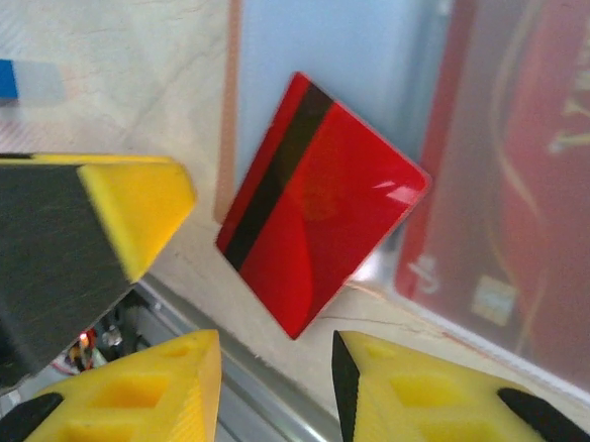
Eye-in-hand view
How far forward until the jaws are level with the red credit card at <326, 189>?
Approximately 4.8 cm.
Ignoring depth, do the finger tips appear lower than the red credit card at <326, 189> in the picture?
Yes.
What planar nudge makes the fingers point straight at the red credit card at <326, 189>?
Jog 1.6 cm to the right and 2.0 cm up.
